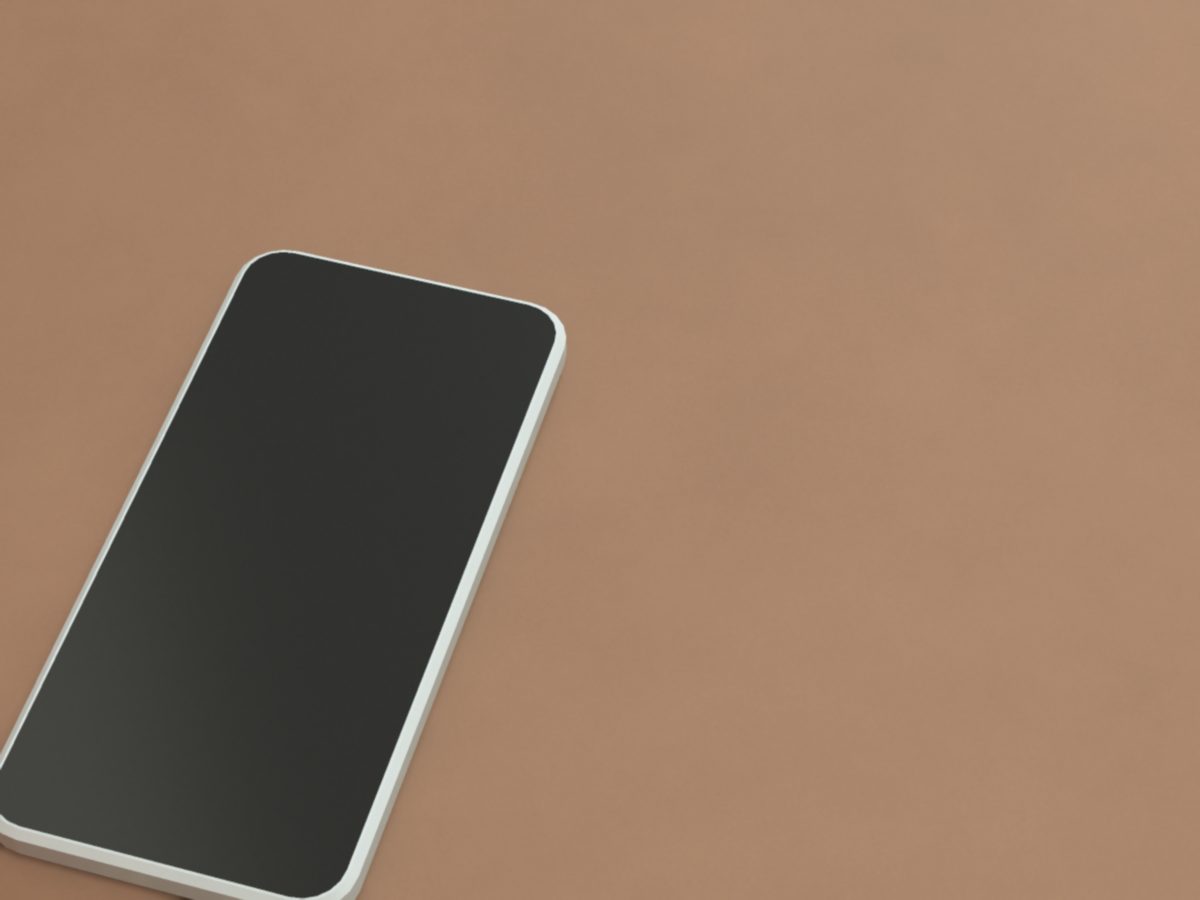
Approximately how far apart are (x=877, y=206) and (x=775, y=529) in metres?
0.091

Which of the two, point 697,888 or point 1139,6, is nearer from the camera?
point 697,888

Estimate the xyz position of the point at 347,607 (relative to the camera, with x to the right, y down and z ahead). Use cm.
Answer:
(-4.8, 3.0, 54.4)

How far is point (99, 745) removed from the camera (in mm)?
524

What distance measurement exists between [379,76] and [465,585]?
0.488 ft

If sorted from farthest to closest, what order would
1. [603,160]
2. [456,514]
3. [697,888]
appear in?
[603,160] → [456,514] → [697,888]

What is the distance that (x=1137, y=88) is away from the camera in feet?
2.106

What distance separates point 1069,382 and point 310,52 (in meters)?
0.190

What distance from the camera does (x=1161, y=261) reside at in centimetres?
61.0

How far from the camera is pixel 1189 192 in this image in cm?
62.2

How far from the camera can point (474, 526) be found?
55.5 cm

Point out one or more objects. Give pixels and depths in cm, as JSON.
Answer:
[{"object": "phone", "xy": [283, 586], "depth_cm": 54.7}]

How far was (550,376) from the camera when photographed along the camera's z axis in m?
0.581

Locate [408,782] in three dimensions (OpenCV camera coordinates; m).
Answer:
(-0.036, 0.062, 0.529)

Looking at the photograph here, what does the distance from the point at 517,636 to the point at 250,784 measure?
6.2cm

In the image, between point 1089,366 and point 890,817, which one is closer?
point 890,817

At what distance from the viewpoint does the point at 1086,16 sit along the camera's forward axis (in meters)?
0.656

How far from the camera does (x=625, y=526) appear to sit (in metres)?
0.566
